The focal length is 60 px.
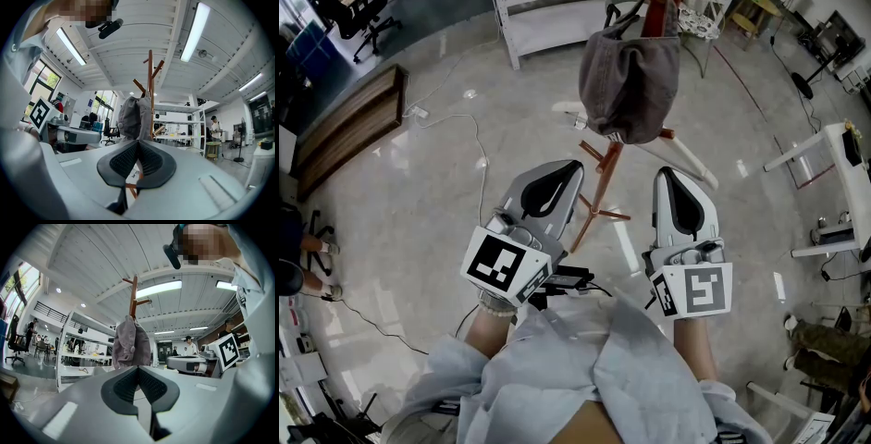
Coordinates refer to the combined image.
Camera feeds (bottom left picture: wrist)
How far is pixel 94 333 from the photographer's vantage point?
4.288 meters

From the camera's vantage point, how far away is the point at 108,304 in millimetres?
2319

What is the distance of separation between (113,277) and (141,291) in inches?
34.05

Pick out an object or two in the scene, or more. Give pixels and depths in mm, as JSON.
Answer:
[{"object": "rack", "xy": [134, 294], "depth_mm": 348}]

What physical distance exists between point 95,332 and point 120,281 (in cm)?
409.4

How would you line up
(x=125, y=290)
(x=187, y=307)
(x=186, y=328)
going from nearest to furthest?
(x=125, y=290) < (x=187, y=307) < (x=186, y=328)

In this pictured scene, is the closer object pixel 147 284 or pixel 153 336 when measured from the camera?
pixel 147 284

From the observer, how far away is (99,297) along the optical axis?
1.811 meters

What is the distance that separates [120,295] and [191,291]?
2296mm

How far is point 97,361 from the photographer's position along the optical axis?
3999 millimetres

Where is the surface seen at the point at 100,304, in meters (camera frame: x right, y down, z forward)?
(-1.399, -1.112, 2.166)

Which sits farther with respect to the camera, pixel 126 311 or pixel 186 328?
pixel 186 328

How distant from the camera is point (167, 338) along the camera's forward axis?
4676mm

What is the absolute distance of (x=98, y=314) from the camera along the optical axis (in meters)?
3.445

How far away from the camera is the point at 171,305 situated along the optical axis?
220.0 centimetres

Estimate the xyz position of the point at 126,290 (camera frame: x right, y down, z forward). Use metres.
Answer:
(-0.327, -1.314, 1.720)

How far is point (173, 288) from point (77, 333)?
237.6cm

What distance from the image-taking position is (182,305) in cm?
214.8
